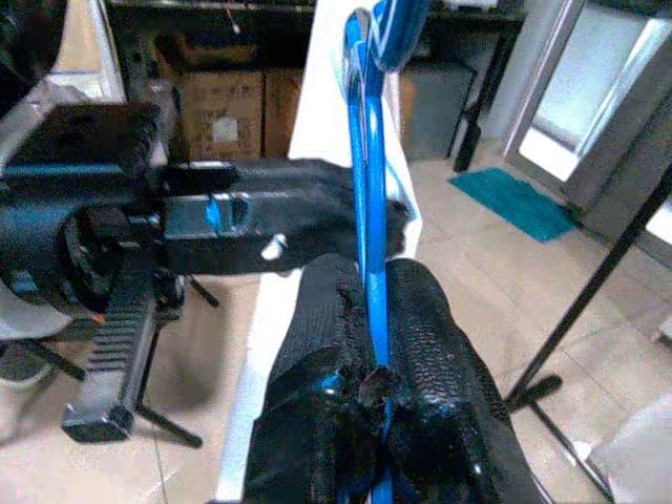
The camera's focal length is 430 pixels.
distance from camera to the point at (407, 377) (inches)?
2.7 in
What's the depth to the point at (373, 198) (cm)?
7.7 cm
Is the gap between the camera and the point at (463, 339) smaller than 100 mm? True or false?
True
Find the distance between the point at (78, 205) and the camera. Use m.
0.108 m
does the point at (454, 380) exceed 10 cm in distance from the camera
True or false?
False
